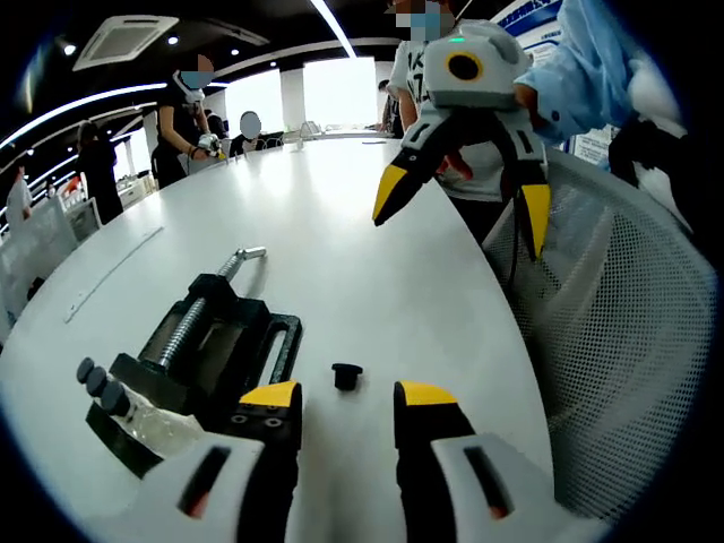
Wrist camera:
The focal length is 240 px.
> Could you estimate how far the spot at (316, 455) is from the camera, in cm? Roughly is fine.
About 10cm
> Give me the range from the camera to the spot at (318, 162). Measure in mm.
About 743mm
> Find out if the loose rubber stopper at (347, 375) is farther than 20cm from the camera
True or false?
False
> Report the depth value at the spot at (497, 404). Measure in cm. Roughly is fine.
About 11cm
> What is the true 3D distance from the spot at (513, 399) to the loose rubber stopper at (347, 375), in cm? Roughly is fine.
About 11cm
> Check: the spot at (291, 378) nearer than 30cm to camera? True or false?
True
